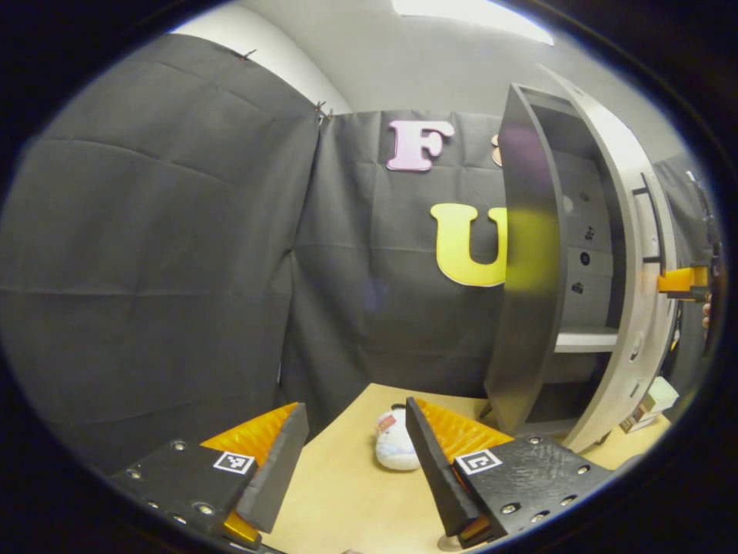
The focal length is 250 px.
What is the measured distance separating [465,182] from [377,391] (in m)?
0.956

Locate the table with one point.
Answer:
(342,492)

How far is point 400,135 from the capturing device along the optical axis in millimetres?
935

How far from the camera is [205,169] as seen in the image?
0.548 m

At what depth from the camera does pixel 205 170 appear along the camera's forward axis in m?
0.548

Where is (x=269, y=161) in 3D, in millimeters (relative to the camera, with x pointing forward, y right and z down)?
(789, -373, -502)

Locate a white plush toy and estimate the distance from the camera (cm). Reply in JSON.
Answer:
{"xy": [394, 450], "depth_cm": 37.1}

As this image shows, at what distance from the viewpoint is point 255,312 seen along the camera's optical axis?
2.541 ft

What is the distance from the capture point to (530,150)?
1.223 feet

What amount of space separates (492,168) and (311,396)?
134.4 cm

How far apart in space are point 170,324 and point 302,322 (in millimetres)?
518

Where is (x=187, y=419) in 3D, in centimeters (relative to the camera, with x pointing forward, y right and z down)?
(46.9, -54.7, 49.6)

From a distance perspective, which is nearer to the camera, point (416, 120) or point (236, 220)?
point (236, 220)

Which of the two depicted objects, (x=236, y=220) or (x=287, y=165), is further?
(x=287, y=165)

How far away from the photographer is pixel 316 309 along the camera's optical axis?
92.9cm

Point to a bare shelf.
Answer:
(584, 339)

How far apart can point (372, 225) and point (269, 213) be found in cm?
39.2

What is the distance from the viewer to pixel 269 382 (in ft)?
2.694

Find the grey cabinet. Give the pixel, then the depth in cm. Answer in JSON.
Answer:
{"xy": [528, 292], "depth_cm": 43.8}

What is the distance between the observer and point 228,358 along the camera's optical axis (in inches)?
25.89

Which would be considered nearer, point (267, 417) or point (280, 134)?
point (267, 417)
